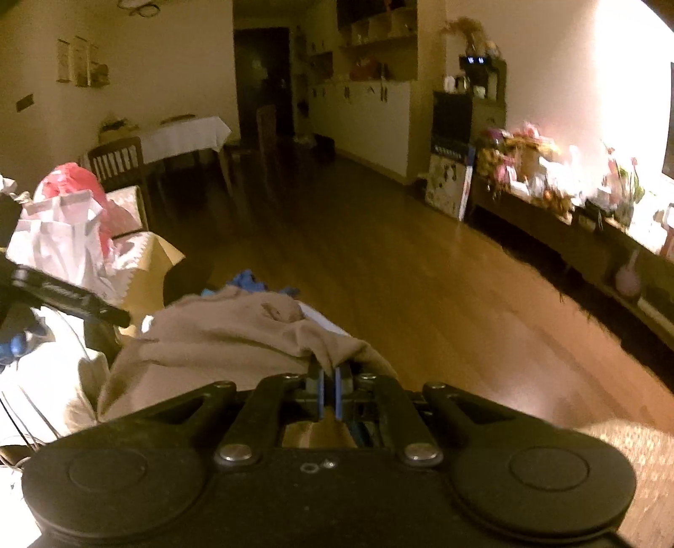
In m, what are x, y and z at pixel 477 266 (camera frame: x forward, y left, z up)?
(1.694, -0.823, 0.138)

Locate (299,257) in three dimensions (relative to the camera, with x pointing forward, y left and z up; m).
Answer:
(1.759, 0.205, 0.186)

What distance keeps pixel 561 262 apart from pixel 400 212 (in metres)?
1.239

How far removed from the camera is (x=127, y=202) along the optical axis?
0.980 meters

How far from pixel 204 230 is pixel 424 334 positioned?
1640 millimetres

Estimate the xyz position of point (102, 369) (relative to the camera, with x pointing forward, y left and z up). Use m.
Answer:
(0.410, 0.391, -0.133)

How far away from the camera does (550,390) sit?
3.264ft

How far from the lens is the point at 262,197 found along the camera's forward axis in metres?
2.524

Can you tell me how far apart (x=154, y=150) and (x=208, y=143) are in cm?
50.9

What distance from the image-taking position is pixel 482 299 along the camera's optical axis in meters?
1.454

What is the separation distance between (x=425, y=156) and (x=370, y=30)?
5.580ft

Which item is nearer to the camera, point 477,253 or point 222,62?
point 477,253

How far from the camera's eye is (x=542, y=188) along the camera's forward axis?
1.572 meters

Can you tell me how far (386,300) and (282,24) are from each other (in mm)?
4843

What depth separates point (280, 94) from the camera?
4174mm

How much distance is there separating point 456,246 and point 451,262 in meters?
0.208

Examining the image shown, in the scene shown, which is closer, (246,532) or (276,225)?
(246,532)

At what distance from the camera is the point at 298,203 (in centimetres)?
239.6

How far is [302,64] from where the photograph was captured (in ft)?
13.269

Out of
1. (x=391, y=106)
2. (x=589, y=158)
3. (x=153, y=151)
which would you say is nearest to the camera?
(x=589, y=158)

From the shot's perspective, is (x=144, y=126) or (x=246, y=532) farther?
(x=144, y=126)

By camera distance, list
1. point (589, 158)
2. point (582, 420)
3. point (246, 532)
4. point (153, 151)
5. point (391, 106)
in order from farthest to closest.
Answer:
point (391, 106), point (153, 151), point (589, 158), point (582, 420), point (246, 532)

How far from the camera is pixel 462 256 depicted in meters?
1.772
